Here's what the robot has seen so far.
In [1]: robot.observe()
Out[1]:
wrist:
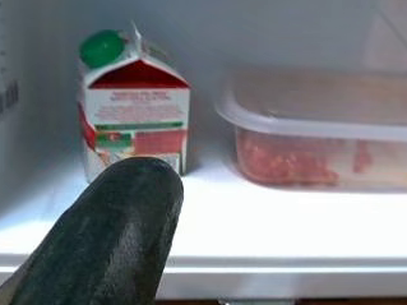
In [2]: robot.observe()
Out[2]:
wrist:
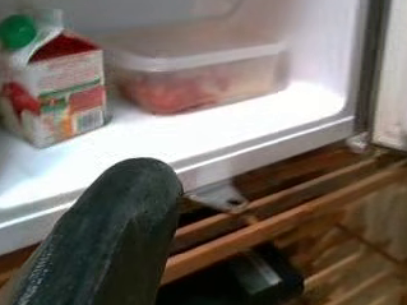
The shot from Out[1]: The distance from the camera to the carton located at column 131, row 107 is 0.346 m.
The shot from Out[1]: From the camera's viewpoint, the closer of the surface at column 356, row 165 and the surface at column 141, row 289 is the surface at column 141, row 289.
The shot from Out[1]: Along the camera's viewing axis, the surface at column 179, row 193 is 0.098 m out.
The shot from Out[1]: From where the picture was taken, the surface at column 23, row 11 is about 0.368 m away.
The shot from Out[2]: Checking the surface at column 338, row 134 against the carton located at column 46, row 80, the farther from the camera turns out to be the surface at column 338, row 134.
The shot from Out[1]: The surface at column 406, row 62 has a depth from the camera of 0.469 m.
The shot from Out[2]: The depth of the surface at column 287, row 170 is 0.531 m.
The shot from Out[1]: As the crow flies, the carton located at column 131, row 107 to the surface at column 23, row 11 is 0.103 m.
